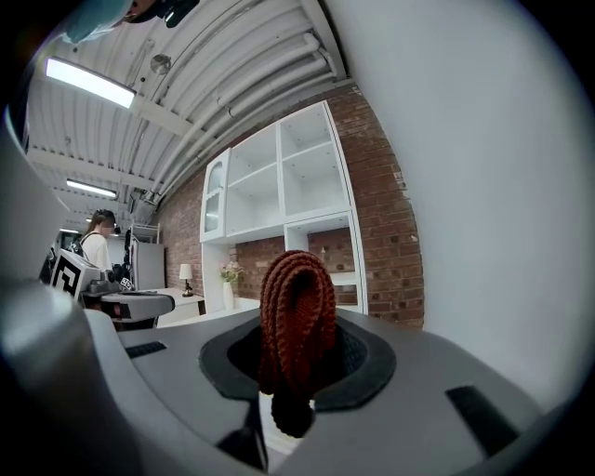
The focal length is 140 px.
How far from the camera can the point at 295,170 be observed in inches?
29.22

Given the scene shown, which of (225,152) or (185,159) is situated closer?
(225,152)

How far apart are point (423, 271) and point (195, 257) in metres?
2.13

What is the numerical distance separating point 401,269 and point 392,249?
0.11 metres

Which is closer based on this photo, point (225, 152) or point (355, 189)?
point (355, 189)

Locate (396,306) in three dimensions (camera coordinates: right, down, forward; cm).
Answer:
(52.6, 37.7, 62.0)

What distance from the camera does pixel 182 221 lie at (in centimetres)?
183.4

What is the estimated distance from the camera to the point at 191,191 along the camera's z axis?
1799mm

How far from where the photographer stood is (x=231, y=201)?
0.85 metres

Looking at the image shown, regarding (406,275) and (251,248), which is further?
(251,248)

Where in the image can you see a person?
[98,237]

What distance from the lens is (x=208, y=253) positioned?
36.20 inches

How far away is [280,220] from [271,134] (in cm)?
62.8

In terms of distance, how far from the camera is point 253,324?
0.238 feet

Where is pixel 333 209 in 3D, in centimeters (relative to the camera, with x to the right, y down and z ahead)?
(13.1, -10.0, 51.7)

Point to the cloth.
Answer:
[295, 307]

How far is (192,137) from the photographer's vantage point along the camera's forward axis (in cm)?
125.7

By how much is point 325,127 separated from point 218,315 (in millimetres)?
1421

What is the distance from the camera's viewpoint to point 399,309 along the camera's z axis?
2.007 ft
